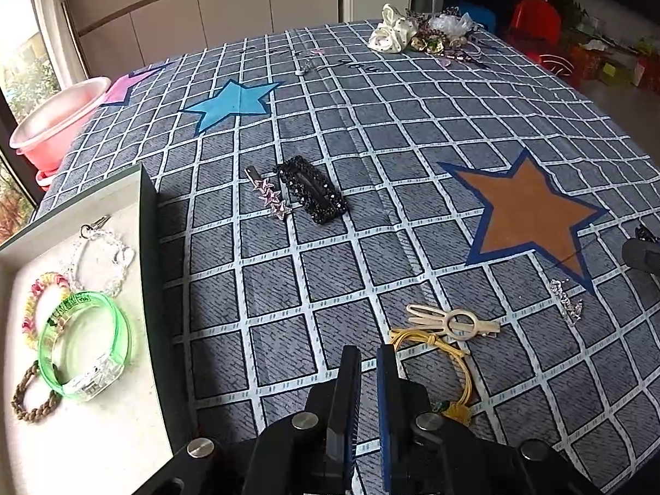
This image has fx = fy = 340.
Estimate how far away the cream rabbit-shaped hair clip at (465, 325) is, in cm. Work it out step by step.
Real size ≈ 5.4 cm
Edge pixels: (408, 318), (499, 330)
Apparent size = √((499 − 408)² + (330 − 318)²) = 92 px
Distance from the camera = focal length × real size ÷ apparent size = 340 × 5.4 ÷ 92 = 20.0 cm
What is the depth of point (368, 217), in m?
0.233
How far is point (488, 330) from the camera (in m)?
0.181
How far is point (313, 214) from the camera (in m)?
0.228
